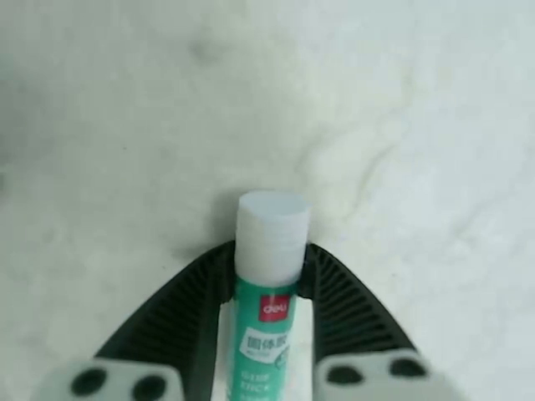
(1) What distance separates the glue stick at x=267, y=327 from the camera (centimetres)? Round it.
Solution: around 12 cm
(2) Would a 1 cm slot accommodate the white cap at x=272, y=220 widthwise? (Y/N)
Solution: N
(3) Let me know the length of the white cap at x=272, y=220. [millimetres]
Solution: around 32 mm
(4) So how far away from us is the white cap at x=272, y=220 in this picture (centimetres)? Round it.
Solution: around 11 cm
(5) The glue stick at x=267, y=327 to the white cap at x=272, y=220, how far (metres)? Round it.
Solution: around 0.04 m
